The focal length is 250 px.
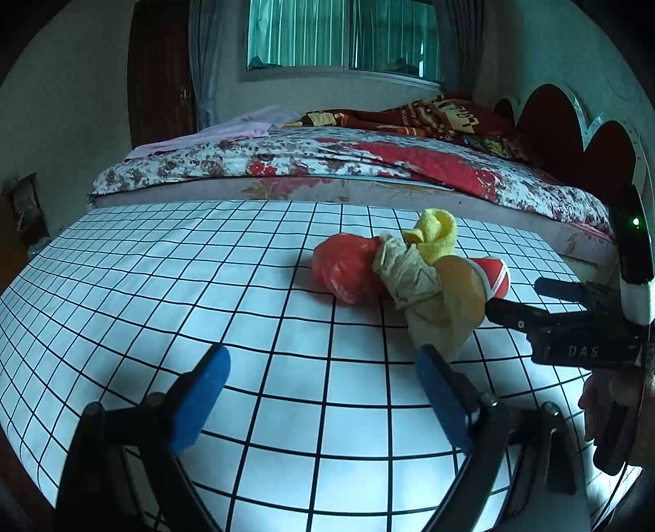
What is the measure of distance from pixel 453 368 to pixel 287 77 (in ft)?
6.59

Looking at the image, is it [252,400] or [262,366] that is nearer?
[252,400]

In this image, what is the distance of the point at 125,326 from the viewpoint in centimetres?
19.5

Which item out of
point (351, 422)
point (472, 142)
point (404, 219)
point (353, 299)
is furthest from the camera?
point (472, 142)

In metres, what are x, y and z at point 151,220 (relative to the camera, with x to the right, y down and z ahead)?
(-0.314, -0.110, 0.384)

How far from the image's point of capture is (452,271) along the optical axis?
16.9 cm

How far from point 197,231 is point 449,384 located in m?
0.38

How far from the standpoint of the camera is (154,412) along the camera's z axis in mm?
60

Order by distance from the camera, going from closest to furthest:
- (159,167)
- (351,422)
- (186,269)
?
(351,422) → (186,269) → (159,167)

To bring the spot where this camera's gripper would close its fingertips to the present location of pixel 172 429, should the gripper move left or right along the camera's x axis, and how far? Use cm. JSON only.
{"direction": "left", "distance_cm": 4.6}

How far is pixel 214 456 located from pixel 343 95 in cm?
195.6

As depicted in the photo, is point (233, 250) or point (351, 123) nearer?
point (233, 250)

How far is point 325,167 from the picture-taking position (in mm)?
454

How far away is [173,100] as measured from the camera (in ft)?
4.57

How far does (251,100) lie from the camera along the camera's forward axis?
1.48 meters

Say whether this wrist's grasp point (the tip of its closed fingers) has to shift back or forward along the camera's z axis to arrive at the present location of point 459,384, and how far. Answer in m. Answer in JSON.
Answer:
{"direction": "back", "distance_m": 0.057}

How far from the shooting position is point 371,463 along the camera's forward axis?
120 mm

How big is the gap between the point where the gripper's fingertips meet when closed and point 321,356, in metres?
0.06

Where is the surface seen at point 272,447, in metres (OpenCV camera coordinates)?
(-0.029, 0.105, 0.129)

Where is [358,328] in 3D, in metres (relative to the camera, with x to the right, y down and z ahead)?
(0.034, 0.042, 0.211)

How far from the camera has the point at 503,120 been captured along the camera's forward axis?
2.926ft

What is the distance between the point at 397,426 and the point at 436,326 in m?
0.08

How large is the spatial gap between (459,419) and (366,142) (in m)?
0.58

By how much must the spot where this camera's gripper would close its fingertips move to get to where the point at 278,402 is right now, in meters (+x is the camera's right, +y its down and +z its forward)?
(-0.028, 0.049, 0.025)

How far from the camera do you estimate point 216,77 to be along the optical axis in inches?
51.28

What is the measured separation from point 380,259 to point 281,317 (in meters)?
0.10
